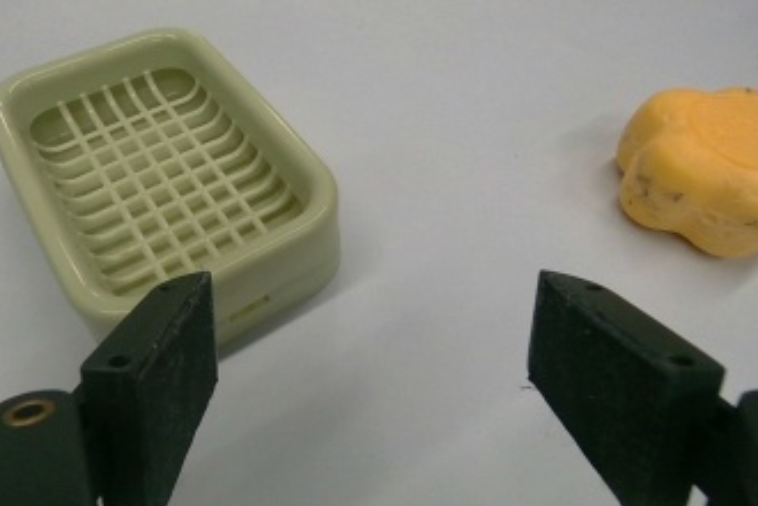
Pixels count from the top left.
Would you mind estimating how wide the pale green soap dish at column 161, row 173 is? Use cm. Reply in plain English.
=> Width-wise, the pale green soap dish at column 161, row 173 comes in at 8.4cm.
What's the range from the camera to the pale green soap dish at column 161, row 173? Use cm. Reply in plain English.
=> The pale green soap dish at column 161, row 173 has a depth from the camera of 17.4cm.
